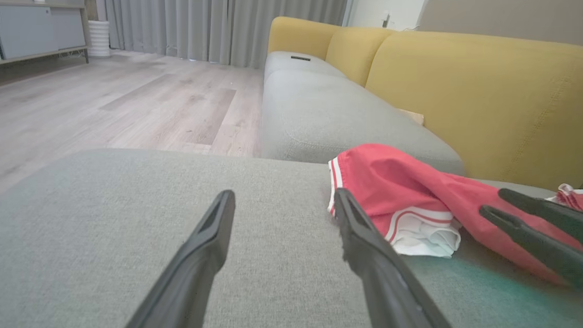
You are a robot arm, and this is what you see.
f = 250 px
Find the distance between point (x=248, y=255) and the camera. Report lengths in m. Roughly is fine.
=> Approximately 0.24 m.
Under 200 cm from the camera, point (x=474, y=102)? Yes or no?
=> Yes.
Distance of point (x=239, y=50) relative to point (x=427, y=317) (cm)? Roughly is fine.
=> Approximately 380 cm.
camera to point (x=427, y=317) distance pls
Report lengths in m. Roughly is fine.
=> Approximately 0.06 m.
